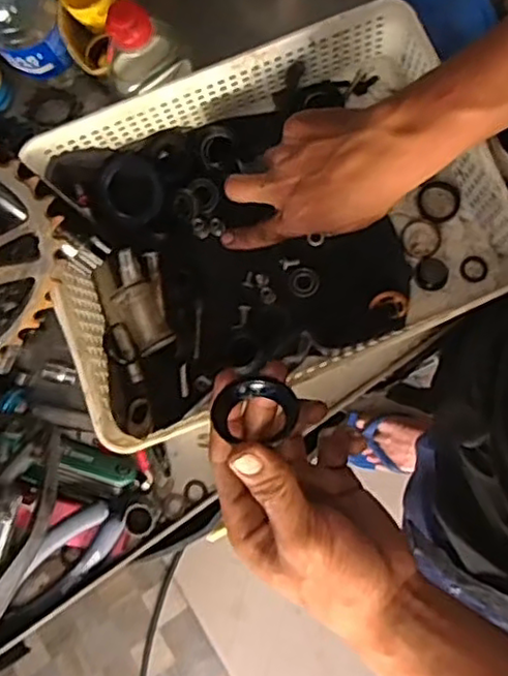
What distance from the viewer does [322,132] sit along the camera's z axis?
1.437ft

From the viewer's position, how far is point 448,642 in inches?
15.22

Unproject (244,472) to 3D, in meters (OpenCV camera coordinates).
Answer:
(-0.004, 0.065, 0.364)

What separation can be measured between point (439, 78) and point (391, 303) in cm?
18.5

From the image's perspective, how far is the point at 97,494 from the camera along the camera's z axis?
0.535 metres

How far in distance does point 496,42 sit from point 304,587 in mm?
333

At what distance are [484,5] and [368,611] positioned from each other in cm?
48.0

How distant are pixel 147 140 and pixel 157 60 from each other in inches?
2.94

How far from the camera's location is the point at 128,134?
0.536 m

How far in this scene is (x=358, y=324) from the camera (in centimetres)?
54.1

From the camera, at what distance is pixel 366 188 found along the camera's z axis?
0.432m

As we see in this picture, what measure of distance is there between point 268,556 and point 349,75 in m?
0.393

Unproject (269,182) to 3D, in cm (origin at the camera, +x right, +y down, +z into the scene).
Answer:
(1.2, -11.7, 47.6)

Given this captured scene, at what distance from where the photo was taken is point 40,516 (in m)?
0.439

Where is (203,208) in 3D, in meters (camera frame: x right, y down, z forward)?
(-0.042, -0.114, 0.554)

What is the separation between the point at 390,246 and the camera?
1.786 feet

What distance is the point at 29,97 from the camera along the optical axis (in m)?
0.575
